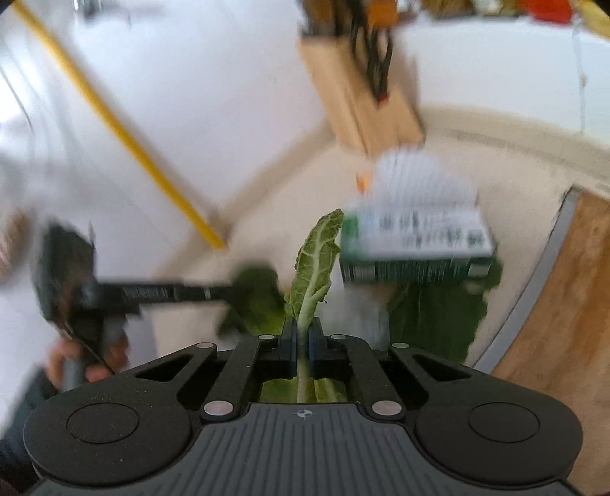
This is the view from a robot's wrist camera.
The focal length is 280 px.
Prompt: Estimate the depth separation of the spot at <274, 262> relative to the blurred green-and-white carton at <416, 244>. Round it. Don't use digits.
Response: Sixteen centimetres

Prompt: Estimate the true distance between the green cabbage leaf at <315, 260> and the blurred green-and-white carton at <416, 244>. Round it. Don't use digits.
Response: Eleven centimetres

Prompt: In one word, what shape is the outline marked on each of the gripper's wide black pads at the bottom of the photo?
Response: Oval

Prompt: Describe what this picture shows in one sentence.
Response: A black gripper holds a green leaf with a pale stem above a light countertop, with a green-and-white box, a wooden block holding scissors, and another hand-held gripper blurred in the background.

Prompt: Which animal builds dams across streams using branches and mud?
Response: The beaver

